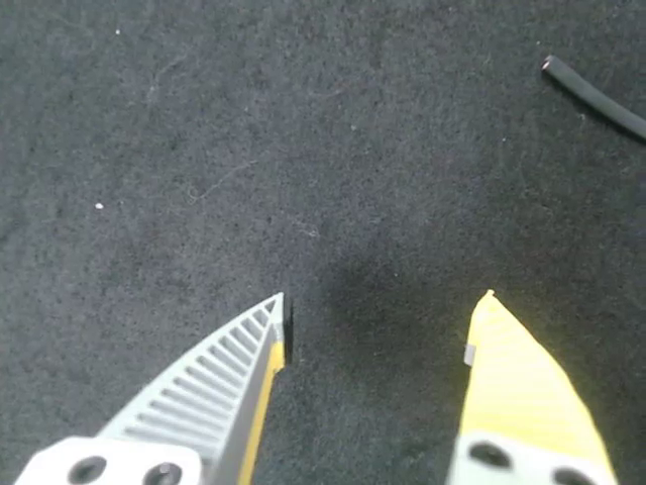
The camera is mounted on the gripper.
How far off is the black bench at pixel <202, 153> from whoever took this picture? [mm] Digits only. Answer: 142
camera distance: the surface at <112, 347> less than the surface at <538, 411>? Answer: Nope
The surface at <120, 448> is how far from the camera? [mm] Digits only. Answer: 73
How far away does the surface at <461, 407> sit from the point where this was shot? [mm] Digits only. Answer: 148
